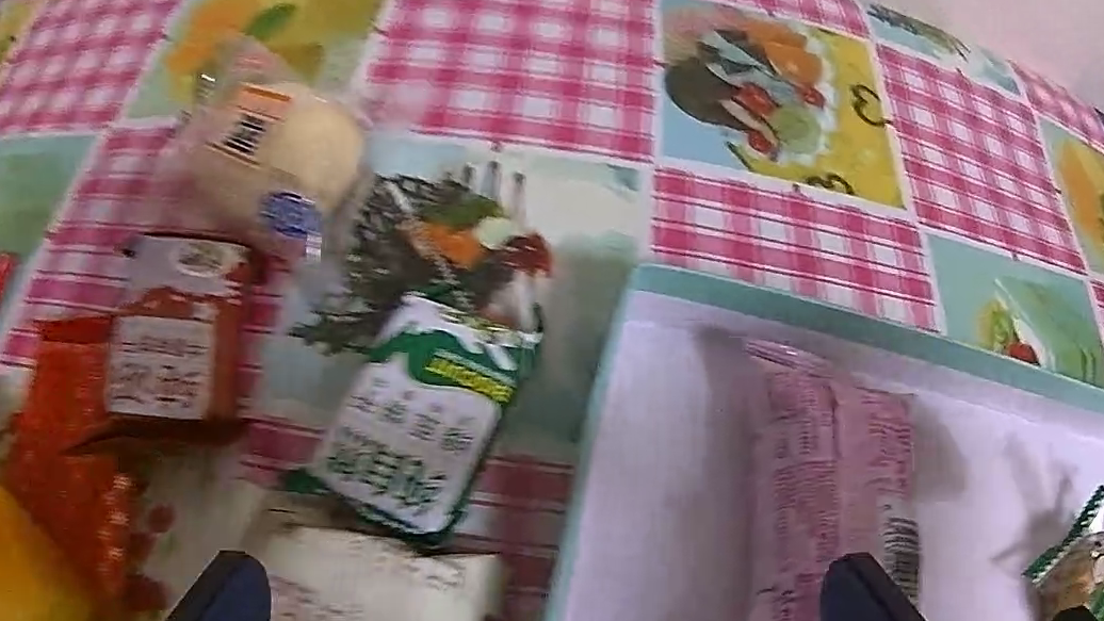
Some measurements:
If the photo is trimmed a little at a time from the top, which of the red pack located at (x=172, y=354) or the pale round bun located at (x=283, y=146) gets cut off first?
the pale round bun
Pushing the pale round bun located at (x=283, y=146) from its left side in the image, would it travel toward the middle or the edge of the photo?
the middle
To push the pale round bun located at (x=283, y=146) off the farther of the photo's left and right edges, which side of it do I poke, right or left?
left
Splitting the image with a vertical line between the red pack located at (x=172, y=354) and the green-and-white pack located at (x=427, y=434), is the red pack located at (x=172, y=354) in the right or left part?
left
If the image is revealed gradually from the bottom up, which of the pale round bun located at (x=283, y=146) or the green-and-white pack located at (x=427, y=434) appears first?
the green-and-white pack
